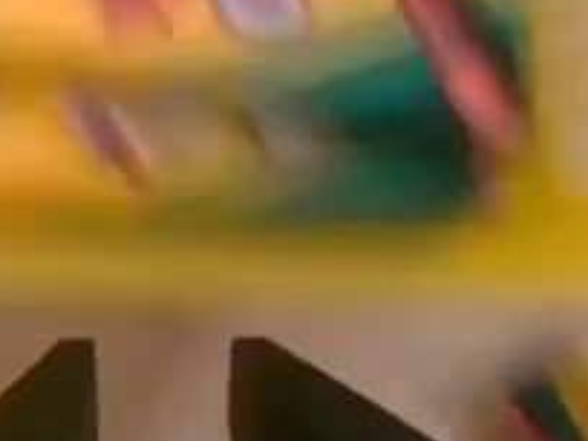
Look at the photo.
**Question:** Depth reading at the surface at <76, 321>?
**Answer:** 13.8 centimetres

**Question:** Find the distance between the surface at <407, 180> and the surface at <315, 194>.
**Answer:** 1.2 centimetres

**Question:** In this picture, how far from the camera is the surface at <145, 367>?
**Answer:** 14.1 centimetres

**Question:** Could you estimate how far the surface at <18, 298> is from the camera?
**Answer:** 13.5 centimetres

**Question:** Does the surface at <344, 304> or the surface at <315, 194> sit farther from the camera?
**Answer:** The surface at <344, 304>

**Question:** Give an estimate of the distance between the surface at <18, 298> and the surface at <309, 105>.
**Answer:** 5.2 centimetres

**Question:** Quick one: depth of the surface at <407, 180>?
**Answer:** 12.6 centimetres

